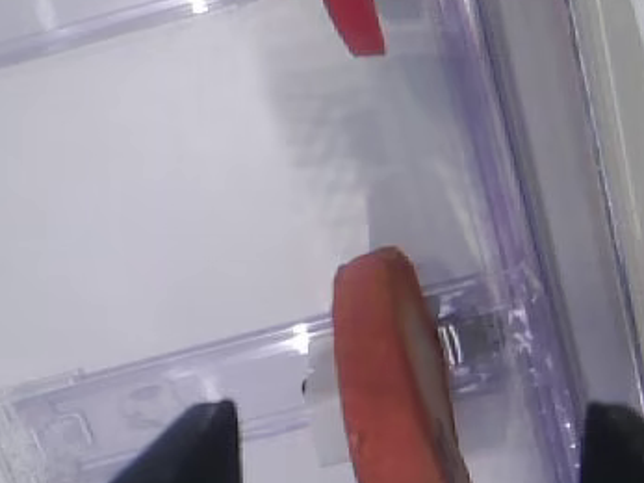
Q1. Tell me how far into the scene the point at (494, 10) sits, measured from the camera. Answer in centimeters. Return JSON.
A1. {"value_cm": 24.3}

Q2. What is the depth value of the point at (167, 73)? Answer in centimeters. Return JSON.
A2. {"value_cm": 25.8}

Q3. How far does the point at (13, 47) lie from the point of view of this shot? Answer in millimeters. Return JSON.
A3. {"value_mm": 259}

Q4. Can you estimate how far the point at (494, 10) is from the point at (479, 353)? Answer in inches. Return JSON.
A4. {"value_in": 4.0}

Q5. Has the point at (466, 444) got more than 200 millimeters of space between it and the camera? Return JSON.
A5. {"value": true}

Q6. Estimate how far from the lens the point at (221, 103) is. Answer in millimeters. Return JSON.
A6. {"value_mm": 259}

